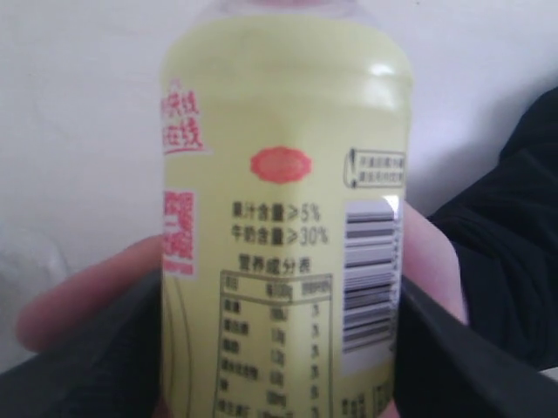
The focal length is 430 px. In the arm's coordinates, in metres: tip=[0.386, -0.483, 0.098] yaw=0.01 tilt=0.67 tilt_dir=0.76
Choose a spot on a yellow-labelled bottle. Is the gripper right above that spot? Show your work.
Yellow-labelled bottle: at (284, 218)
Spot straight below the gripper: (283, 303)
Gap right in the image: about -0.024 m
Gap up in the image: about 0.023 m
Image right, in the arm's axes = (cos(yaw), sin(yaw)) = (cos(0.01), sin(0.01)) = (1.000, 0.010)
Image up, in the arm's axes = (-sin(yaw), cos(yaw)) = (-0.010, 1.000)
Move = gap right * image right + gap up * image up = -0.024 * (1.000, 0.010) + 0.023 * (-0.010, 1.000) = (-0.024, 0.023) m
New position = tip + move = (0.386, -0.483) + (-0.024, 0.023) = (0.362, -0.460) m
Length of the move = sqrt((-0.024)^2 + 0.023^2) = 0.033 m
Lined up (within 0.02 m)? 0.033 >= 0.02, so no
